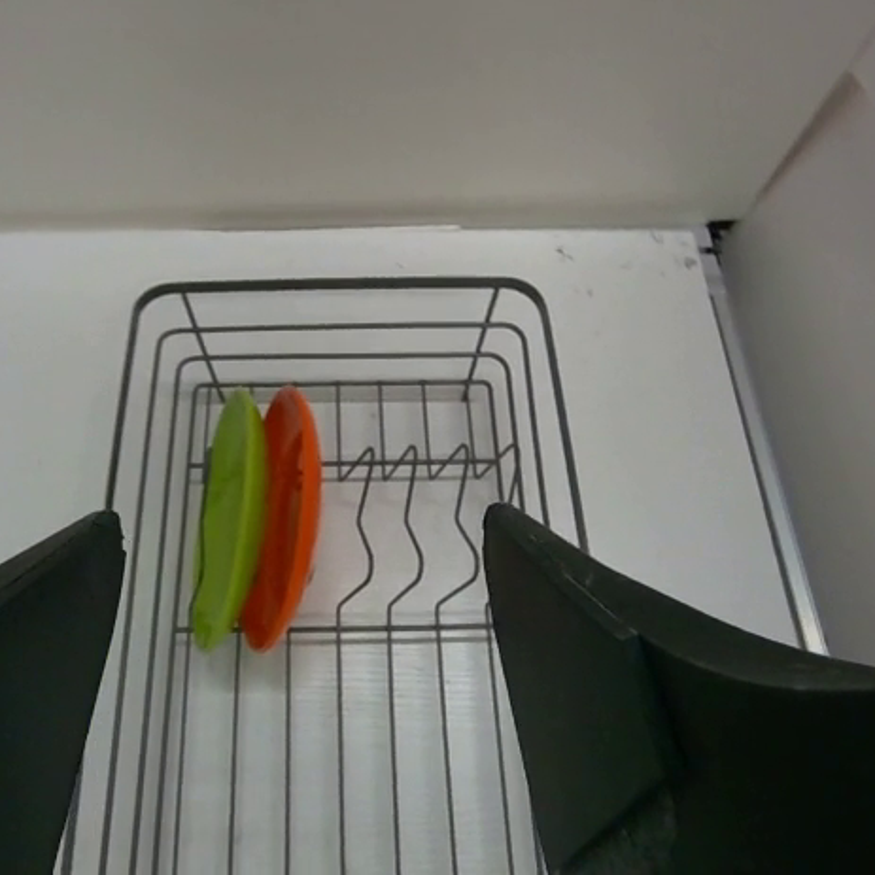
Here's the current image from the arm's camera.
Query: Left/right offset of the rack @ 337,286 with respect to the end effector?
Result: right 0.012 meters
Query: How much approach distance remains between the fingertips and the rack @ 337,286?
1) 0.276 meters
2) 0.558 meters
Result: 1) 0.276 meters
